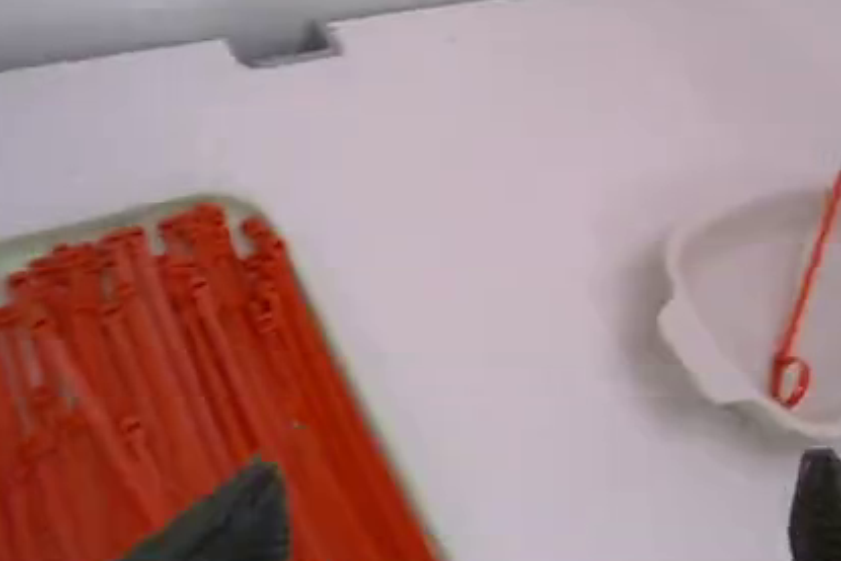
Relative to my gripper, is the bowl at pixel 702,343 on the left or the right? right
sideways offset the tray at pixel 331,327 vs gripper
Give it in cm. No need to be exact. left by 10
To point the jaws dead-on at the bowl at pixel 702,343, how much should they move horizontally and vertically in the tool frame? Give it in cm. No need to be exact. right by 8, down by 16
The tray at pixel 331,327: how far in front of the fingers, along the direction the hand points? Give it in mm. 249
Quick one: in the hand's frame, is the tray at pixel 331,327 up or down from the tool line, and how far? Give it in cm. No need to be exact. down by 15
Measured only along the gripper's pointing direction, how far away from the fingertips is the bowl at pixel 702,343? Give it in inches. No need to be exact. 10
